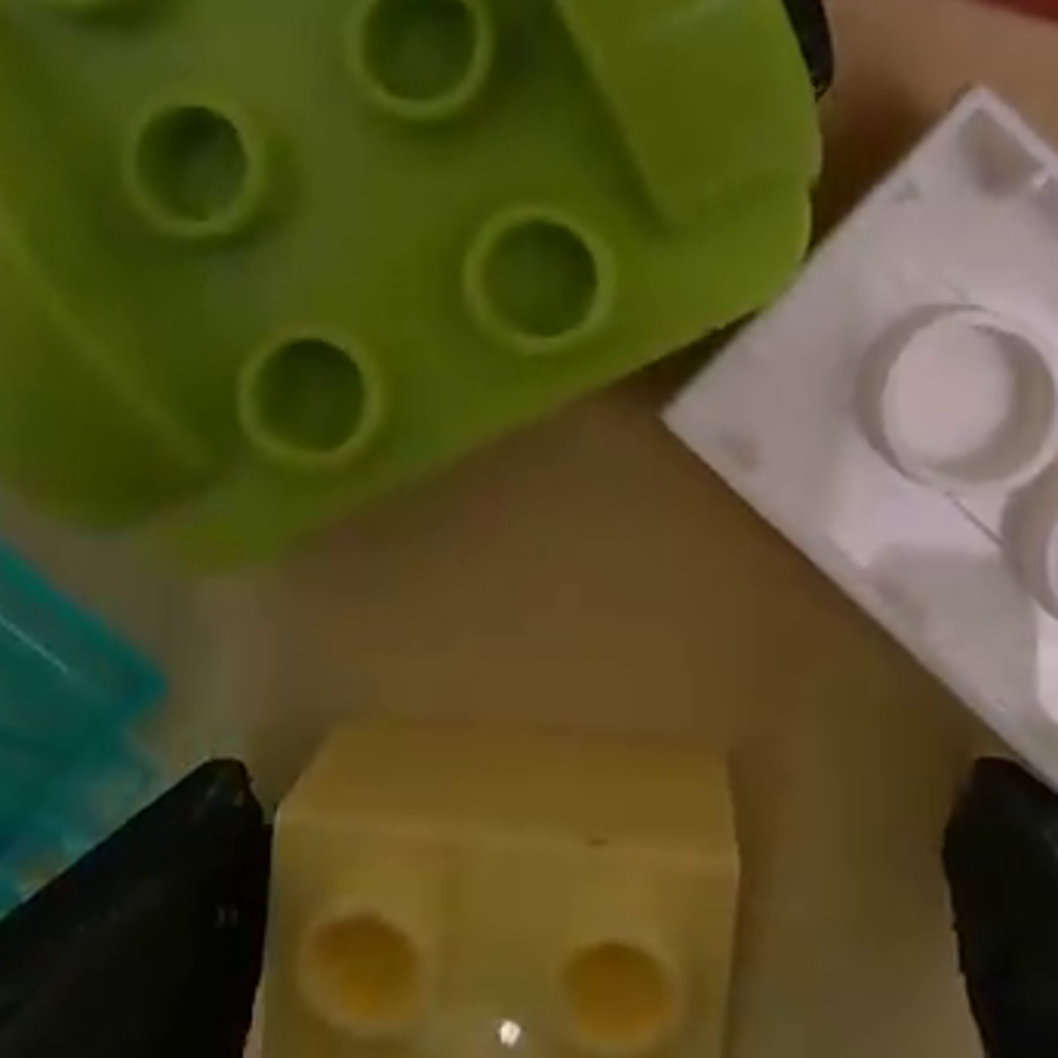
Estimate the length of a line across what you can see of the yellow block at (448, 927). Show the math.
True span ≈ 3.2 cm
Edge pixels: (271, 919), (729, 942)
Span in pixels = √((729 - 271)² + (942 - 919)²) = 459 px
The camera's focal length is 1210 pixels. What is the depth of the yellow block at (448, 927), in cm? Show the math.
Distance from the camera = focal length × true span / span in pixels = 1210 × 3.2 / 459 = 8.4 cm
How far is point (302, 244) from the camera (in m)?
0.076
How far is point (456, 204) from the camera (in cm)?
7.5
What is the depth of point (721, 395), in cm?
8.4
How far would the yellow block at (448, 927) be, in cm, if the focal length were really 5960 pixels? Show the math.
Distance from the camera = focal length × true span / span in pixels = 5960 × 3.2 / 459 = 41.6 cm
